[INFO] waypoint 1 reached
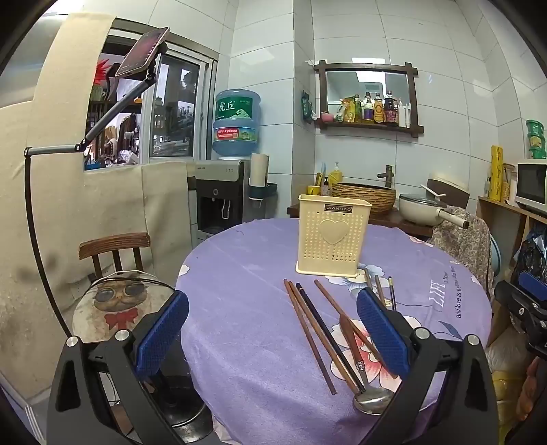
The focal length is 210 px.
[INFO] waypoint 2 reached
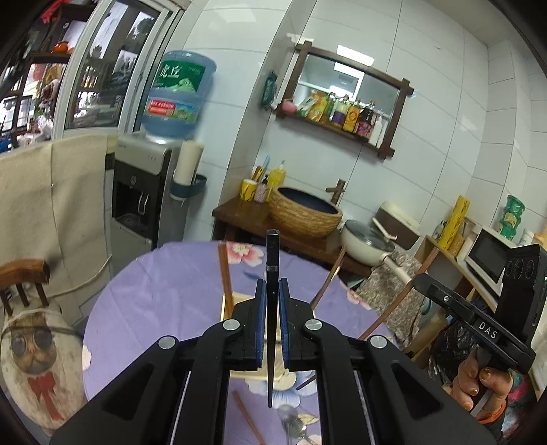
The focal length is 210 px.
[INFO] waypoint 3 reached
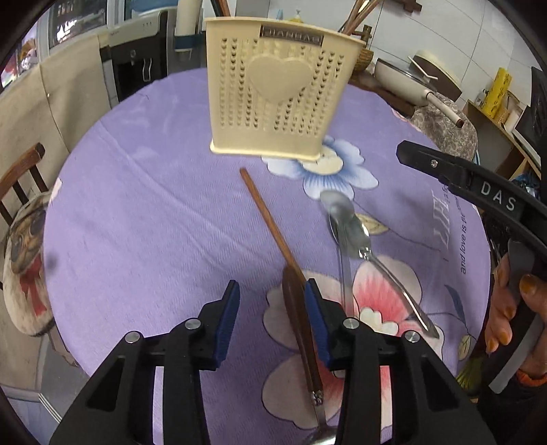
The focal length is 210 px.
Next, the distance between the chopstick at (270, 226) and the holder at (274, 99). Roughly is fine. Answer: 5 inches
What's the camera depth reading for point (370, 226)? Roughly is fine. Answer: 8 inches
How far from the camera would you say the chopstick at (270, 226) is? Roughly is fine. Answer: 7 inches
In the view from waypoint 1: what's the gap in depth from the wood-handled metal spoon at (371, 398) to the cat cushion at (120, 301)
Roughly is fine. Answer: 11 inches
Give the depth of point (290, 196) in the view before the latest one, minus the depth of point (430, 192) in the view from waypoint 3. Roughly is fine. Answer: 36 inches
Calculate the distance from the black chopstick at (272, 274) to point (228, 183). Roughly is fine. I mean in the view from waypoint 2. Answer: 38 inches
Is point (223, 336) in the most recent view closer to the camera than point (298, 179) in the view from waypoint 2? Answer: yes
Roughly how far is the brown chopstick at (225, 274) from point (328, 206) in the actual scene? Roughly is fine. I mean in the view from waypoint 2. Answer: 38 inches
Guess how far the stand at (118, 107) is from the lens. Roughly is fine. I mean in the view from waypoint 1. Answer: 12 inches
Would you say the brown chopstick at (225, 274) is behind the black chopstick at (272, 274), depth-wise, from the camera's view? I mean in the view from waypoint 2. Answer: yes
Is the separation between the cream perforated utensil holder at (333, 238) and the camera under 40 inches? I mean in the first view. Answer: yes
